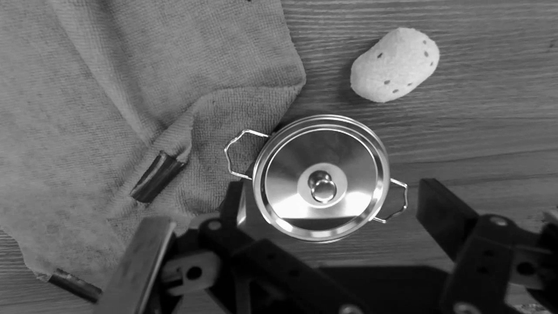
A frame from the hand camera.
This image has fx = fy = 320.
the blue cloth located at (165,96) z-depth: 23 cm.
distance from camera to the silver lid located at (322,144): 23 cm.
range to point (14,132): 24 cm.
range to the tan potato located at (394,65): 20 cm.
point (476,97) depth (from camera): 25 cm.
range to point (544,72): 24 cm.
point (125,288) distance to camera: 9 cm.
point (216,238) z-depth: 11 cm.
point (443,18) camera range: 23 cm.
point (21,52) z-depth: 22 cm.
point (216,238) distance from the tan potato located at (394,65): 16 cm.
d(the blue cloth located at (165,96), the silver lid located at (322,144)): 12 cm.
